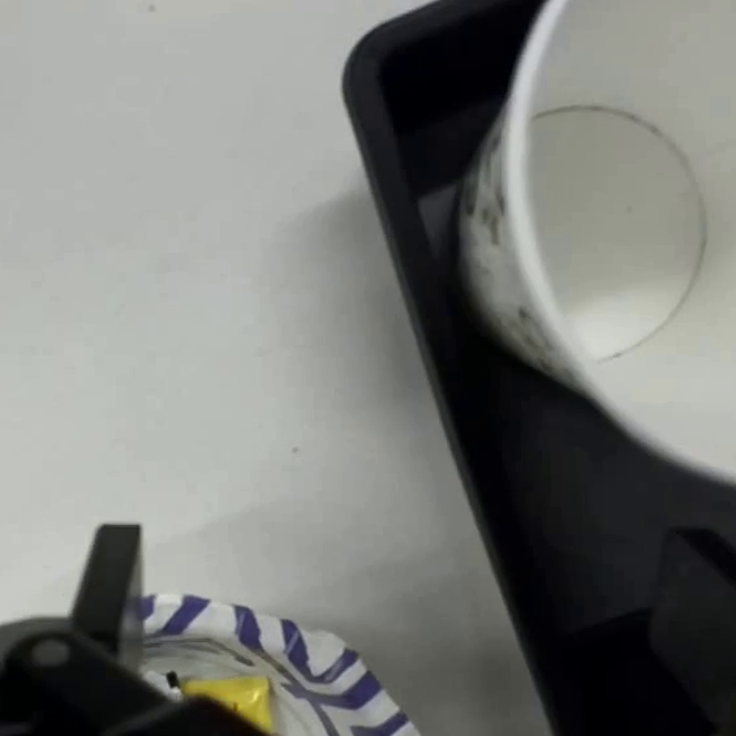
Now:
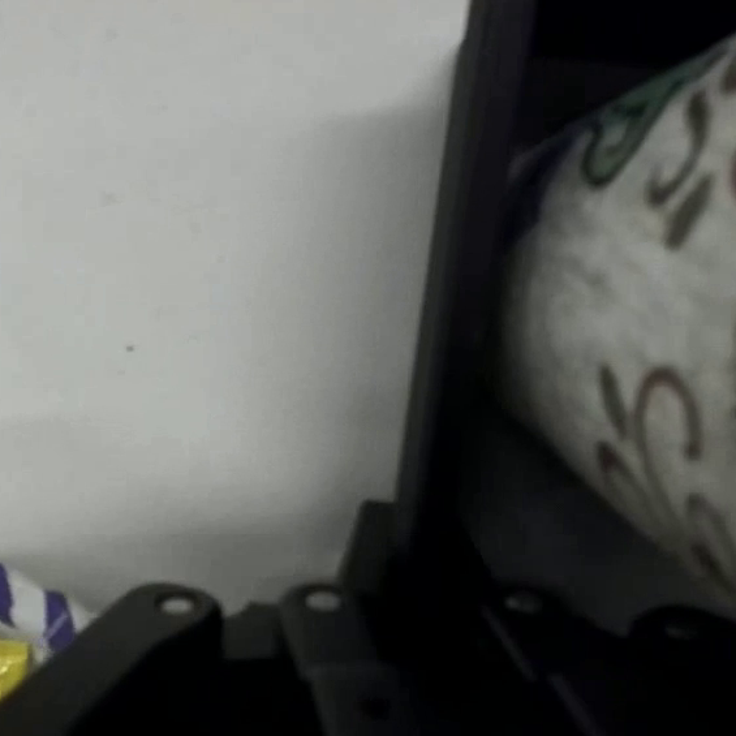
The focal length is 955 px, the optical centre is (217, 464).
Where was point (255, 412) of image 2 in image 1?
[393, 473]
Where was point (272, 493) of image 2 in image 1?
[419, 529]
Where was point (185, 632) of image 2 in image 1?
on the gripper
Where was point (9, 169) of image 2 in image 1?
[190, 350]
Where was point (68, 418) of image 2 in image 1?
[261, 508]
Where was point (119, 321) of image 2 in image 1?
[282, 432]
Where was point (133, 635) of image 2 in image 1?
on the gripper
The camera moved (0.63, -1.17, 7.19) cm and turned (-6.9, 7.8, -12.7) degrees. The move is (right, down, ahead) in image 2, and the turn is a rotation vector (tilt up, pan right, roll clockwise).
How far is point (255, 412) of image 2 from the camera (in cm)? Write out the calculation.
Same point in image 1: (393, 473)
Lens distortion: small
With the camera's turn undone = (393, 473) rotated by (6.9, -7.8, 12.7) degrees = (269, 383)
Parallax in y = 383 - 412 = -29 px
Pixels from centre = 383 - 464 = -81 px
Depth = (focal length · move down - pixels from centre · move ahead) / parallax = (955 · (-1.17) - (-81) · 7.19) / (-29) = (-1117.35 - (-582.39)) / (-29) = -534.96 / (-29) = 18.4 cm
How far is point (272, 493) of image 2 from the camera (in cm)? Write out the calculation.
Same point in image 1: (419, 529)
Lens distortion: small
With the camera's turn undone = (419, 529) rotated by (6.9, -7.8, 12.7) degrees = (281, 442)
Parallax in y = 442 - 493 = -51 px
Pixels from centre = 442 - 464 = -22 px
Depth = (focal length · move down - pixels from centre · move ahead) / parallax = (955 · (-1.17) - (-22) · 7.19) / (-51) = (-1117.35 - (-158.18)) / (-51) = -959.17 / (-51) = 18.8 cm
